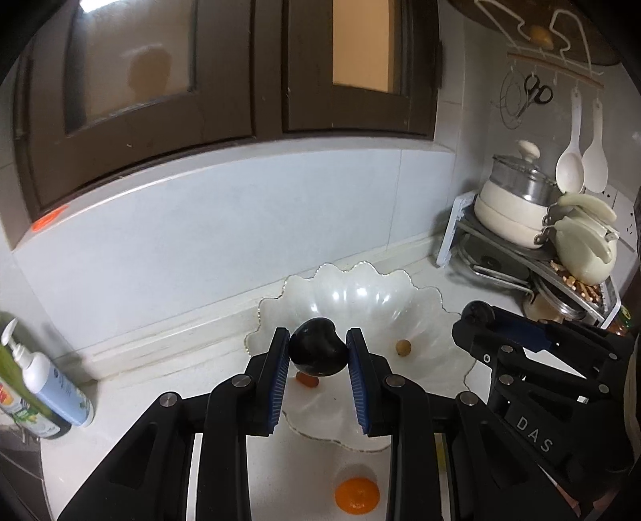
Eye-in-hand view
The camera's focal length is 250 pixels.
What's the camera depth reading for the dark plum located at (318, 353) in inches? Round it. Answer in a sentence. The dark plum located at (318, 353) sits about 4 inches away.
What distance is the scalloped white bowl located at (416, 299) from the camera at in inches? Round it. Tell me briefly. About 14 inches from the camera.
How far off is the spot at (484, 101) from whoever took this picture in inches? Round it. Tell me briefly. Roughly 15 inches from the viewpoint.
